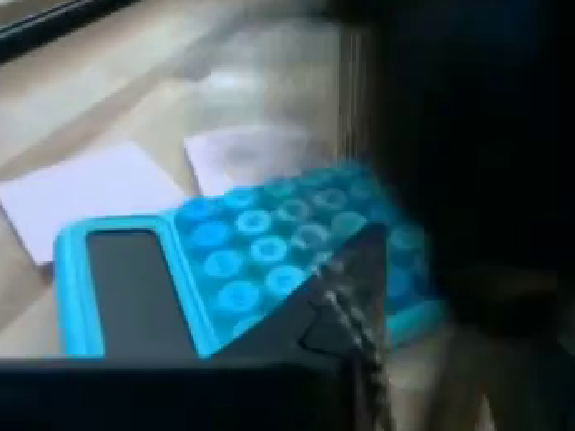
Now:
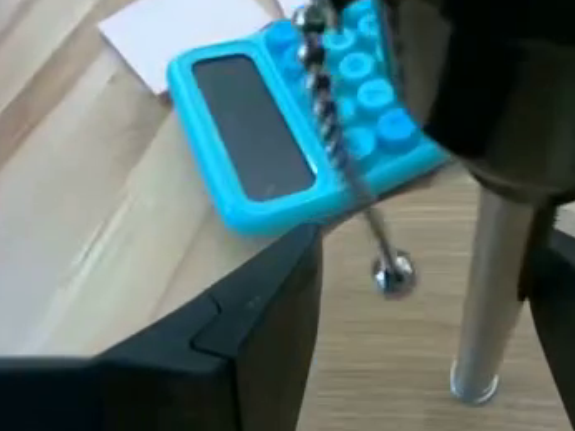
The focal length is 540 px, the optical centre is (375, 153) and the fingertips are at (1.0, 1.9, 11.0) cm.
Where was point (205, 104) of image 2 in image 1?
[90, 274]
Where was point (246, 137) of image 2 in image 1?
[129, 315]
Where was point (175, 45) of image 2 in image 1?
[75, 213]
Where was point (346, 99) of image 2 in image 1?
[252, 283]
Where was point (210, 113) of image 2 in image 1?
[92, 285]
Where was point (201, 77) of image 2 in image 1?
[95, 248]
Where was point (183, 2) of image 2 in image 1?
[96, 174]
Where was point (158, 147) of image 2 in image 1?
[21, 327]
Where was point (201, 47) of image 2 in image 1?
[104, 217]
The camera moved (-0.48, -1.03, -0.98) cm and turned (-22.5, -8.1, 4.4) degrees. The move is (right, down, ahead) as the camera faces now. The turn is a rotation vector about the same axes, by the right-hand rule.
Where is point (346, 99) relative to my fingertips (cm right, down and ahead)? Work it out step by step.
In image 1: (252, 283)
Lens distortion: small
Corrected for the turn = (252, 283) rotated by (22.5, 8.1, -4.4) degrees = (334, 73)
Parallax in y = 73 - 99 = -26 px
Pixels from centre = 73 - 153 = -80 px
Depth = (focal length · move down - pixels from centre · move ahead) / parallax = (540 · (-1.03) - (-80) · (-0.98)) / (-26) = (-556.2 - 78.4) / (-26) = -634.6 / (-26) = 24.4 cm
Right of the camera = (x - centre x) · depth / focal length = (346 - 375) · 24.4 / 540 = -1.3 cm
Down from the camera = (y - centre y) · depth / focal length = (99 - 153) · 24.4 / 540 = -2.4 cm
Offset = (right, down, depth) - fingertips = (-1.3, -2.4, 24.4) - (1.0, 1.9, 11.0) = (-2.3, -4.3, 13.4) cm
Between the fingers? no
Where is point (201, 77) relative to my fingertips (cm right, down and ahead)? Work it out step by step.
In image 1: (95, 248)
Lens distortion: small
Corrected for the turn = (95, 248) rotated by (22.5, 8.1, -4.4) degrees = (185, 51)
Parallax in y = 51 - 77 = -26 px
Pixels from centre = 51 - 153 = -102 px
Depth = (focal length · move down - pixels from centre · move ahead) / parallax = (540 · (-1.03) - (-102) · (-0.98)) / (-26) = (-556.2 - 99.96) / (-26) = -656.16 / (-26) = 25.2 cm
Right of the camera = (x - centre x) · depth / focal length = (201 - 375) · 25.2 / 540 = -8.1 cm
Down from the camera = (y - centre y) · depth / focal length = (77 - 153) · 25.2 / 540 = -3.5 cm
Offset = (right, down, depth) - fingertips = (-8.1, -3.5, 25.2) - (1.0, 1.9, 11.0) = (-9.1, -5.4, 14.2) cm
Between the fingers? no
